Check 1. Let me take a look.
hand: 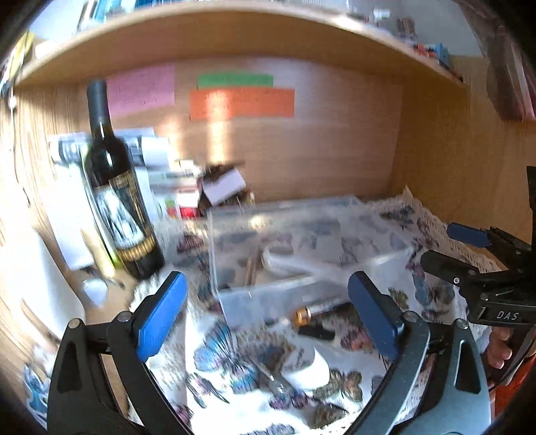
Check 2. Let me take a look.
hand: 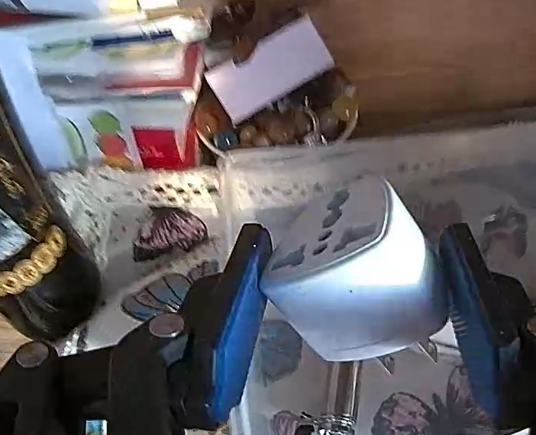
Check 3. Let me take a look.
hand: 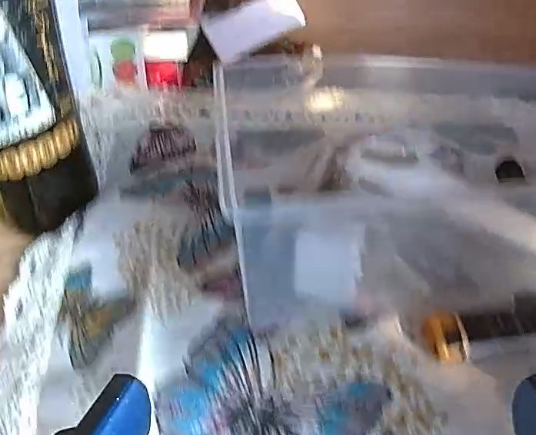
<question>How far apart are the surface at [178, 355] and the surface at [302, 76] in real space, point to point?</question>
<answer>204 millimetres</answer>
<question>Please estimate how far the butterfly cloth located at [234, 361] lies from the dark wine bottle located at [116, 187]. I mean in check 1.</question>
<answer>236 millimetres</answer>
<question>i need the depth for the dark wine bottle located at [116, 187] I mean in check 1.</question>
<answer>193 millimetres</answer>
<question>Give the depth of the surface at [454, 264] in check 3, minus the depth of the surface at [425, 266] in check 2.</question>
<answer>100 millimetres</answer>
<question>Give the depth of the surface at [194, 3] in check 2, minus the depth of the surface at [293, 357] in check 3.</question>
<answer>56 millimetres</answer>
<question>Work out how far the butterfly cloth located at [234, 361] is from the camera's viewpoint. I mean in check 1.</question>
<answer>175 millimetres</answer>
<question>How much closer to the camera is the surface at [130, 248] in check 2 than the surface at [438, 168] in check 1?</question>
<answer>67 millimetres</answer>
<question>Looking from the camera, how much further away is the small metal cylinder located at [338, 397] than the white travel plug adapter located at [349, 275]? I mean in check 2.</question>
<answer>111 millimetres</answer>
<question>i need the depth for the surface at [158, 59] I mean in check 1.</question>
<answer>237 millimetres</answer>
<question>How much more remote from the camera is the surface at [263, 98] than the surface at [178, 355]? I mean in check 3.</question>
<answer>133 millimetres</answer>
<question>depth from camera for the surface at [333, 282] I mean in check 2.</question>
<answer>99 millimetres</answer>
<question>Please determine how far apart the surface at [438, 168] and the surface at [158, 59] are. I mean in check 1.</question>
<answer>611 millimetres</answer>
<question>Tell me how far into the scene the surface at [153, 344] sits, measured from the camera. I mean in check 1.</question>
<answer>63 millimetres</answer>
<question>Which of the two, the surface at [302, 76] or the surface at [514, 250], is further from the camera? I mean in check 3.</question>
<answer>the surface at [302, 76]</answer>
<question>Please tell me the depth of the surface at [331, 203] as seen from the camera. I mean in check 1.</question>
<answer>348 millimetres</answer>
